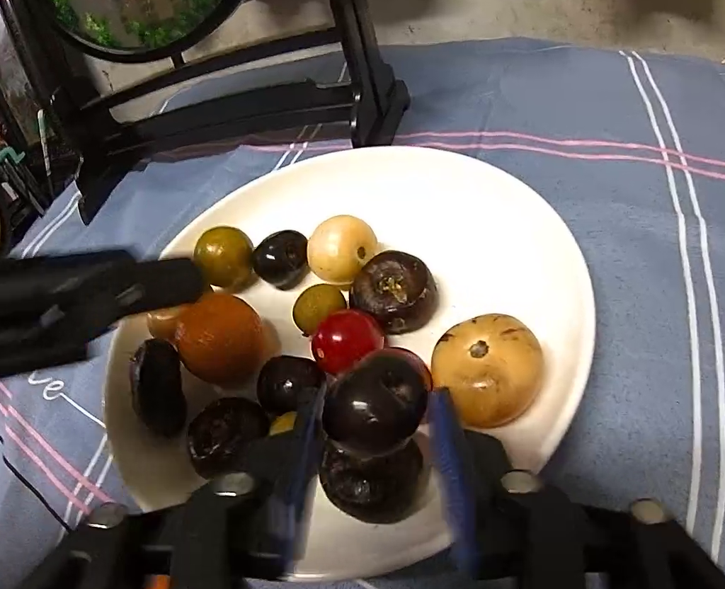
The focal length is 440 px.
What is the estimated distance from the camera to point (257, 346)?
0.21 meters

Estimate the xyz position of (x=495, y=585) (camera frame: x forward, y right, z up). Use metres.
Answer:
(0.133, 0.050, -0.111)

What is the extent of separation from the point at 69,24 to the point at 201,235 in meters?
0.31

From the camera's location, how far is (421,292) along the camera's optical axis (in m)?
0.21

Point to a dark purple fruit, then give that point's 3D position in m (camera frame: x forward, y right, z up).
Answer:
(375, 401), at (0.115, 0.003, -0.029)

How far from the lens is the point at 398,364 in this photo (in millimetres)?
128

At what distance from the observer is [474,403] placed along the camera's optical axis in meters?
0.16

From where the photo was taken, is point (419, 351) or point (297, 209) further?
point (297, 209)

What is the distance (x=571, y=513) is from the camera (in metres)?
0.06

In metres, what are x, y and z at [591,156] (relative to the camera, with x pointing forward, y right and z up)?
(0.249, 0.151, 0.092)

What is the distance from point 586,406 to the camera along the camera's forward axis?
0.534ft

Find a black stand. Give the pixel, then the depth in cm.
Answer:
(377, 105), 31.6 cm

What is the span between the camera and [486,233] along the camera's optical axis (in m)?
0.23

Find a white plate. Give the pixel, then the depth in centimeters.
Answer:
(455, 183), 24.8 centimeters

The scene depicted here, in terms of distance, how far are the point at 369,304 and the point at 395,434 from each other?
0.10 meters

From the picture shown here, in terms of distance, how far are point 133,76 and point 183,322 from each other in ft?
4.73

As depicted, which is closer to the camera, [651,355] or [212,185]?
[651,355]

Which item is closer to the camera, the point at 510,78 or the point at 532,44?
the point at 510,78

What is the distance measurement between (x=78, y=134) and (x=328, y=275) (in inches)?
15.26

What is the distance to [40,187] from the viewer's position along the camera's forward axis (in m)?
1.40
